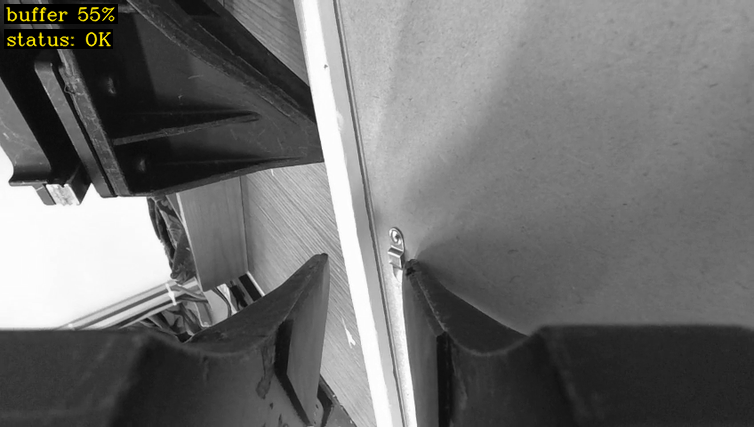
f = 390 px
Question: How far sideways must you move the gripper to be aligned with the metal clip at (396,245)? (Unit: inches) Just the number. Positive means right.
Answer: 0.5

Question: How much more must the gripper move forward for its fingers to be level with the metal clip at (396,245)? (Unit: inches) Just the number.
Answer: 0.3

